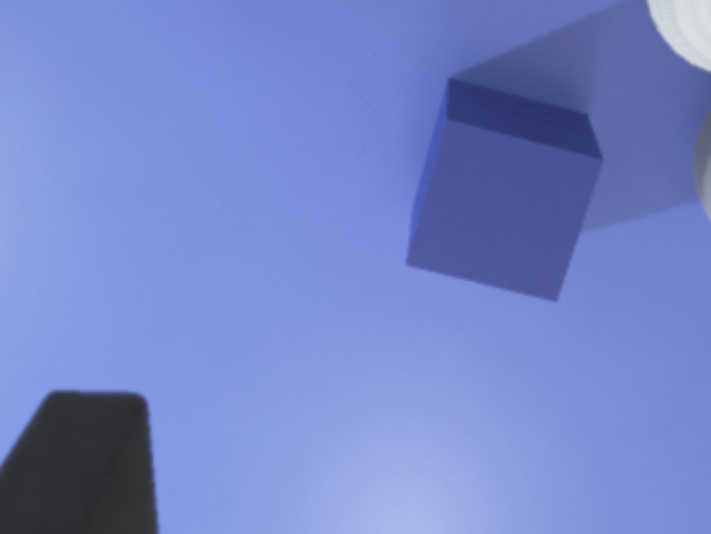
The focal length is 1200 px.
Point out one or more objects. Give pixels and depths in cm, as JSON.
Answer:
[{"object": "block", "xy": [504, 190], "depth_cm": 42.5}]

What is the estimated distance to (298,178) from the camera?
0.492 m

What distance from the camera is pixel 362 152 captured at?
0.485 meters

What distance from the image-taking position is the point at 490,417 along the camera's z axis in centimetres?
52.9

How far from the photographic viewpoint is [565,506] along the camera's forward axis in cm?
54.5

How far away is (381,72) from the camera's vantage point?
1.545ft

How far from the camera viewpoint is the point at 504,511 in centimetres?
54.8
